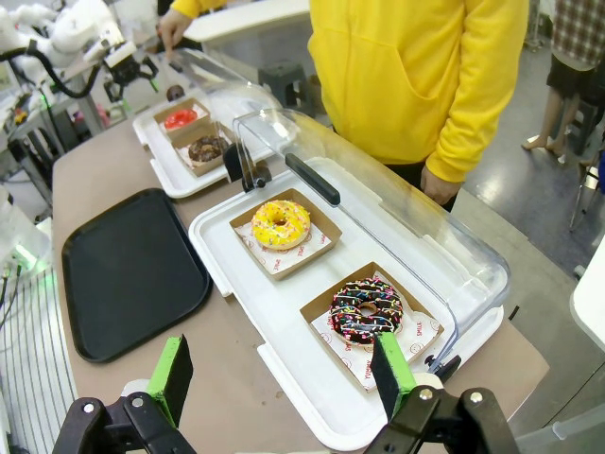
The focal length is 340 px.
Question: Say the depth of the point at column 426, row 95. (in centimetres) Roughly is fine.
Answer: 51 centimetres.

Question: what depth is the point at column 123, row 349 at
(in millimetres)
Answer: 481 millimetres.

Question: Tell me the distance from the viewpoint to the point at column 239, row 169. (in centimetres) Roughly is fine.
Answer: 65 centimetres.

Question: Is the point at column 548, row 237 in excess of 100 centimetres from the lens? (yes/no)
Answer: Yes.

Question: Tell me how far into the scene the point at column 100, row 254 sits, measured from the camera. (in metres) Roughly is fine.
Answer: 0.63 metres.

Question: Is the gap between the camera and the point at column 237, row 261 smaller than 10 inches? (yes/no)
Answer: No.

